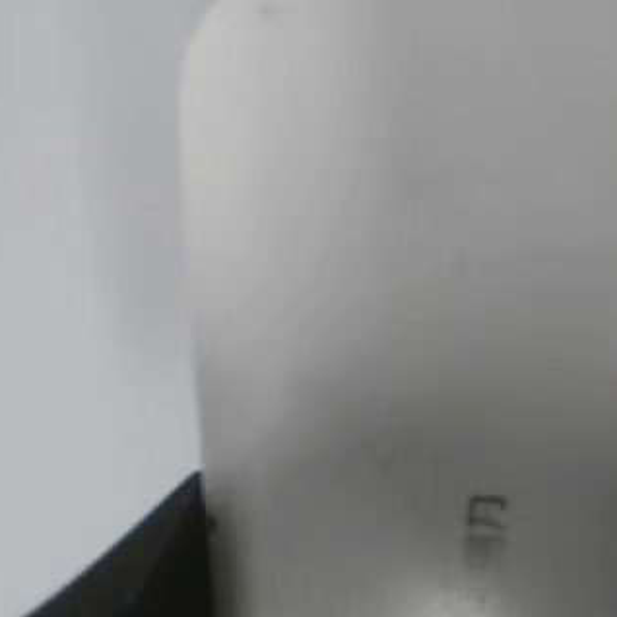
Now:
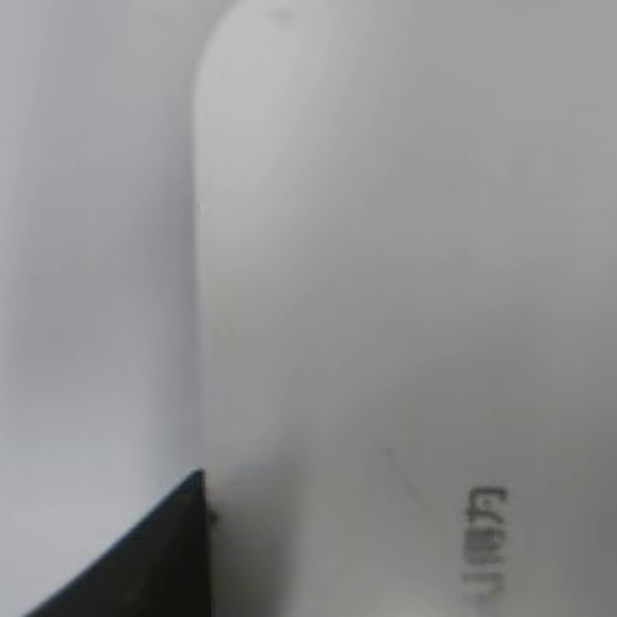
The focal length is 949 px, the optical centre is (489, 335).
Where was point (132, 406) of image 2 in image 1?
out of view
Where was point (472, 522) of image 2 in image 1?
moved
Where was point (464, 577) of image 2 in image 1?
moved
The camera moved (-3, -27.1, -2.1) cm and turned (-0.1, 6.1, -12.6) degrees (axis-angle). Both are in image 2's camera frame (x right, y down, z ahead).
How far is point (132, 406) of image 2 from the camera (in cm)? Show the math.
Match in image 1: out of view, so can't triangulate
Depth ~ 14.7 cm
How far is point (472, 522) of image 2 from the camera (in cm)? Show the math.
Match in image 1: it moved, so can't triangulate
Depth ~ 10.8 cm
